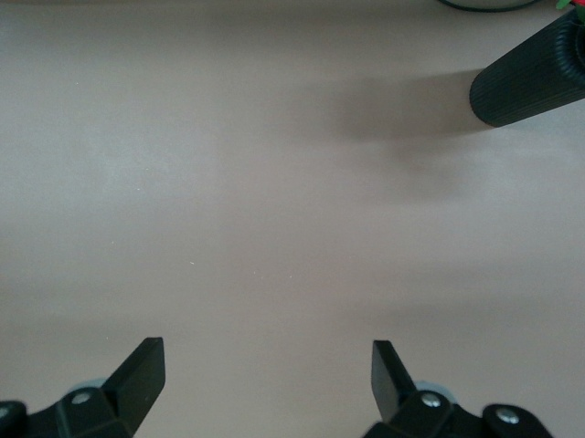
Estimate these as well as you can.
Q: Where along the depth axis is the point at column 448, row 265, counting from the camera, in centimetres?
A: 57.4 cm
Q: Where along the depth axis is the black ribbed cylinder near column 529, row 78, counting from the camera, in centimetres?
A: 42.1 cm
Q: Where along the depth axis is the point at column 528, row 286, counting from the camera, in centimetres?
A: 57.8 cm
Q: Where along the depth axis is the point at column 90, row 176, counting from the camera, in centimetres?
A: 55.8 cm
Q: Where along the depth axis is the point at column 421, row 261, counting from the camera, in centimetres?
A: 57.3 cm
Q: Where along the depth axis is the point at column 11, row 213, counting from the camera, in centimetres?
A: 56.0 cm
